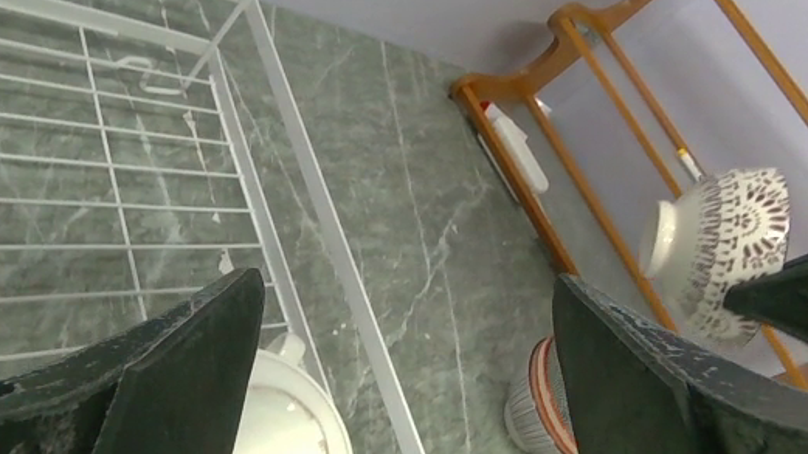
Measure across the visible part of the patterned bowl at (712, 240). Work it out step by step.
Physical span: about 9.9 cm
Edges: (686, 328), (739, 169)
Span in pixels = sqrt((739 - 686)^2 + (328 - 169)^2) = 168 px
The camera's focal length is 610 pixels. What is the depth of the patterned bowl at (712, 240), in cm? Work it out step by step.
Depth = focal length * physical span / span in pixels = 610 * 9.9 / 168 = 35.9 cm
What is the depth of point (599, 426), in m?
0.111
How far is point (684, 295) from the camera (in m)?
0.352
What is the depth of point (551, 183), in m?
0.769
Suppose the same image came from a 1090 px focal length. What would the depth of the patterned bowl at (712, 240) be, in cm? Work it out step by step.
Depth = focal length * physical span / span in pixels = 1090 * 9.9 / 168 = 64.2 cm
